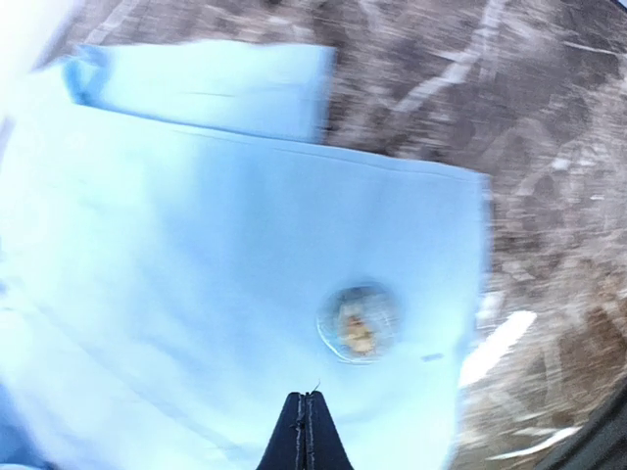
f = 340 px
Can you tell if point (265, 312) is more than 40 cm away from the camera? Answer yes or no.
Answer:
No.
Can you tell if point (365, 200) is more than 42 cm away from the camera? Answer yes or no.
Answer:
No.
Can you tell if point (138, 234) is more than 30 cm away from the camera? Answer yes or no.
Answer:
No.
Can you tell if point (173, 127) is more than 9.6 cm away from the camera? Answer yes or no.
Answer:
Yes.
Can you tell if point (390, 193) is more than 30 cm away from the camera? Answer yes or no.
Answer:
No.
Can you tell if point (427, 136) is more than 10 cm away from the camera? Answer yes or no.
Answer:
Yes.
